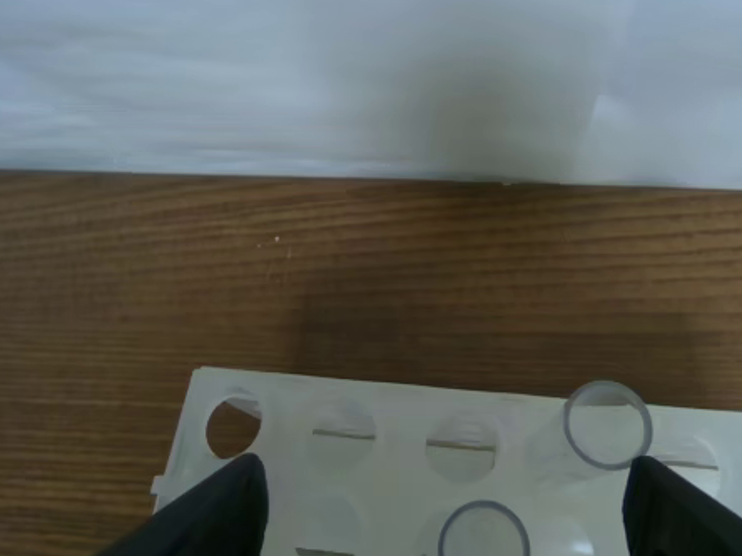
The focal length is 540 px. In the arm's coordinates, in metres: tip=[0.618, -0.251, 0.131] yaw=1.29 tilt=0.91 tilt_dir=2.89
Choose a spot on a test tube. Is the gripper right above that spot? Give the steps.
Test tube: at (589, 444)
Spot straight below the gripper: (449, 508)
Gap right in the image ≈ 0.036 m
Gap up in the image ≈ 0.017 m
Image right, in the arm's axes = (cos(yaw), sin(yaw)) = (cos(1.29), sin(1.29)) = (0.277, 0.961)
Image up, in the arm's axes = (-sin(yaw), cos(yaw)) = (-0.961, 0.277)
Move = gap right * image right + gap up * image up = 0.036 * (0.277, 0.961) + 0.017 * (-0.961, 0.277) = (-0.006, 0.039) m
Target = tip + move = (0.618, -0.251) + (-0.006, 0.039) = (0.612, -0.212) m
Distance to move = sqrt((-0.006)^2 + 0.039^2) = 0.039 m
Lined up (within 0.02 m)? 0.039 >= 0.02, so no
